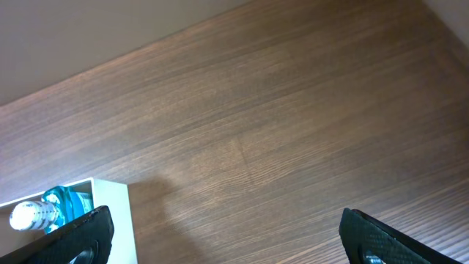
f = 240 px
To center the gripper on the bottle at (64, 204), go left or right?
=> Left, judging by the image.
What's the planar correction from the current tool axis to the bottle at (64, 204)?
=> The gripper should go 22.1 centimeters left and 14.5 centimeters down.
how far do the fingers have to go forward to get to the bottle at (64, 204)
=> Something like 16.7 centimeters.
